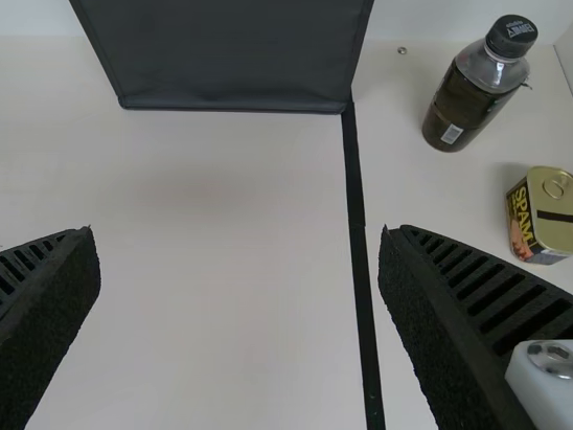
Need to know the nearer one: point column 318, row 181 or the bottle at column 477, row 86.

the bottle at column 477, row 86

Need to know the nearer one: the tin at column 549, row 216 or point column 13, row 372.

point column 13, row 372

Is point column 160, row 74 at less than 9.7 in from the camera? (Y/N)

N

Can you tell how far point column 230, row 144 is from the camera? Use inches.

roughly 20.3 in

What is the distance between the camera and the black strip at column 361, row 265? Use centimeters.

roughly 45.8 cm

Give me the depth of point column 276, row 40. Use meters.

roughly 0.438 m

